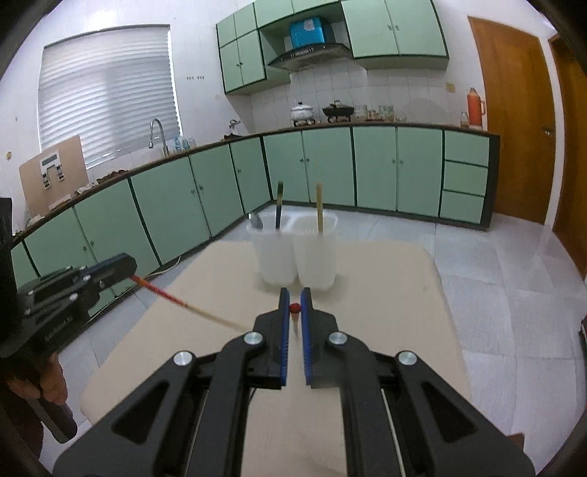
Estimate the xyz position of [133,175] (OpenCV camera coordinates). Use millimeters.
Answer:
(-1052, -421, 1149)

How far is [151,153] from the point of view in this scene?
5.413 feet

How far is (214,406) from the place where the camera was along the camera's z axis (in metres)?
0.04

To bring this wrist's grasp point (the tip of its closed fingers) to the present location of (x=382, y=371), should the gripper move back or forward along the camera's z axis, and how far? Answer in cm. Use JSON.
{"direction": "back", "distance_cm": 6.5}

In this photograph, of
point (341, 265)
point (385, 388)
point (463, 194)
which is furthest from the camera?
point (463, 194)

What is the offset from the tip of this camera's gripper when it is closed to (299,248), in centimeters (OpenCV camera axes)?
(0.8, -2.3, 23.6)

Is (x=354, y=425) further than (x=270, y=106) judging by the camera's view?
No

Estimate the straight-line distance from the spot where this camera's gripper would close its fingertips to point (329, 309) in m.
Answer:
0.25

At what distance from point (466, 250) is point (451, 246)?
115 millimetres

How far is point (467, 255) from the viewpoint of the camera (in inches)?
45.13

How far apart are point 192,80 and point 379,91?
1924 millimetres

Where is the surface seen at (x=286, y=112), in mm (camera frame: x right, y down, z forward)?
(-91, -1512, 2357)

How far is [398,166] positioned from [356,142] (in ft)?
1.27

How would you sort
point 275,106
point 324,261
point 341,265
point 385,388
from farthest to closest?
point 275,106, point 341,265, point 324,261, point 385,388

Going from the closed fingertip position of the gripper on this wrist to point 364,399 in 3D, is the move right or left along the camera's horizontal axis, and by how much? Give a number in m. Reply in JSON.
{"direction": "right", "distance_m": 0.018}

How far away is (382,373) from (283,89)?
282.0cm

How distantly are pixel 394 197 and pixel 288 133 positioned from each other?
1.10 meters

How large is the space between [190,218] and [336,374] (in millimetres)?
1734

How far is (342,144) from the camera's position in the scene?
170.8 centimetres

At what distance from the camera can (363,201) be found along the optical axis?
1.86 m

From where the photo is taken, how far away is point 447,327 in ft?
0.88

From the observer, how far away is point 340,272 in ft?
1.44

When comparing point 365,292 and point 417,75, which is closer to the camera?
point 365,292

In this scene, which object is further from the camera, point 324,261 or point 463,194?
point 463,194

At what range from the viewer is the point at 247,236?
1805mm

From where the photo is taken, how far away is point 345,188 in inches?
74.56

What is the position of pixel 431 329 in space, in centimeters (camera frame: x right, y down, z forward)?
(20.7, 13.6, 27.4)
